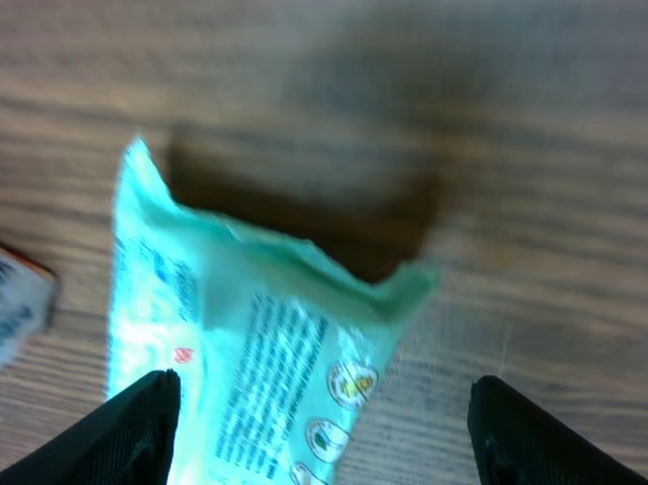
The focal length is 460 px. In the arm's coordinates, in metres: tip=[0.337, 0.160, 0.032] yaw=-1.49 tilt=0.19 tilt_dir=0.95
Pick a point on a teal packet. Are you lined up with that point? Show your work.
Teal packet: at (242, 310)
Where the gripper would land: (331, 378)
Error right in the image ≈ -0.020 m
Error up in the image ≈ 0.015 m
Image right, in the arm's axes = (cos(yaw), sin(yaw)) = (cos(-1.49), sin(-1.49)) = (0.081, -0.997)
Image up, in the arm's axes = (-sin(yaw), cos(yaw)) = (0.997, 0.081)
Move = error right × image right + error up × image up = -0.020 × (0.081, -0.997) + 0.015 × (0.997, 0.081) = (0.013, 0.021) m
Goal = tip + move = (0.337, 0.160) + (0.013, 0.021) = (0.350, 0.181) m
Length of the move = √(0.013² + 0.021²) = 0.025 m
Lined up (within 0.02 m)? 0.025 ≥ 0.02, so no
